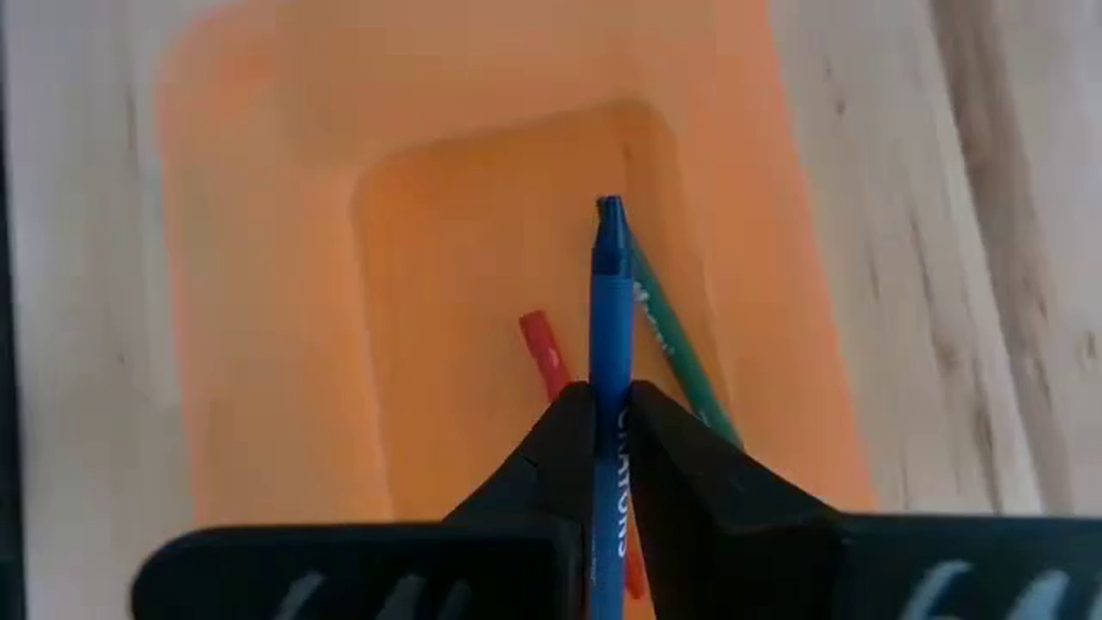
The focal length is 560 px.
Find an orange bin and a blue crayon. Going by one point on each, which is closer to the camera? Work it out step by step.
Orange bin: at (259, 259), depth ≈ 18.4 cm
Blue crayon: at (606, 328), depth ≈ 10.1 cm
Comparison: 10.1 < 18.4
Closer to the camera: blue crayon
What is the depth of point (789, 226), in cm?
16.4
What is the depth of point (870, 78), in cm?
16.5
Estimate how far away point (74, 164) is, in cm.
19.6
